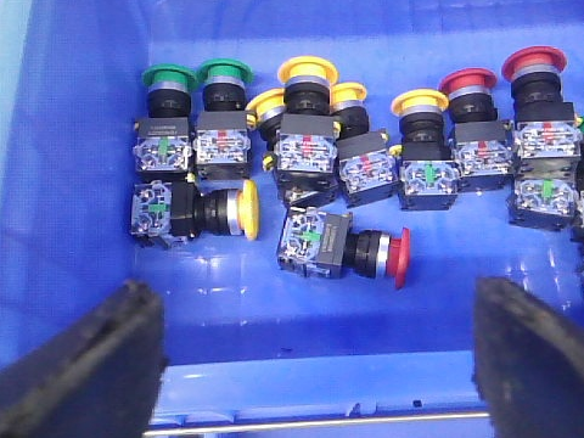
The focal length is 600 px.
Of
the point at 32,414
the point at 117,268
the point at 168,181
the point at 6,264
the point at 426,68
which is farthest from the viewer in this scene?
the point at 426,68

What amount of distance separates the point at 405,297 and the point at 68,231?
0.649 ft

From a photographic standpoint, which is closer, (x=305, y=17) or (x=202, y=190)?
(x=202, y=190)

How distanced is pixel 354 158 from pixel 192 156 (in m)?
0.102

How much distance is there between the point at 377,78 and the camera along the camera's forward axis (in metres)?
0.426

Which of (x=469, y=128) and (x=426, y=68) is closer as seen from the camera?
(x=469, y=128)

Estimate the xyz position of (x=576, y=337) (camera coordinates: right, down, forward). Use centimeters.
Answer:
(4.2, 1.7, 8.9)

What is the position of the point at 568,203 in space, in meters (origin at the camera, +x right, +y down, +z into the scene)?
(0.166, -0.009, 0.356)

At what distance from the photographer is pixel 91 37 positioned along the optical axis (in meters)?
0.327

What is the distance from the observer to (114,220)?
1.141 ft

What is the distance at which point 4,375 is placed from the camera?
0.082 m

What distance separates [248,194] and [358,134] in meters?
0.082

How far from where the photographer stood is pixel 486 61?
1.402ft

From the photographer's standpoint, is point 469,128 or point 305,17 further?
point 305,17

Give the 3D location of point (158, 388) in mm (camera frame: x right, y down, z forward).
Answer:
(-26, 33, 121)

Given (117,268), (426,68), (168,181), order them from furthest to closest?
(426,68)
(168,181)
(117,268)

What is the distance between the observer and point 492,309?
10.6 centimetres

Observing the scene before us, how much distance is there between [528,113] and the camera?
35.2cm

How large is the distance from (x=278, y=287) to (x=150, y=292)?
26.1cm

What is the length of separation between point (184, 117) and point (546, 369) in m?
0.327

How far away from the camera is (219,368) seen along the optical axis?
8.00 inches

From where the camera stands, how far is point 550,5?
0.441m
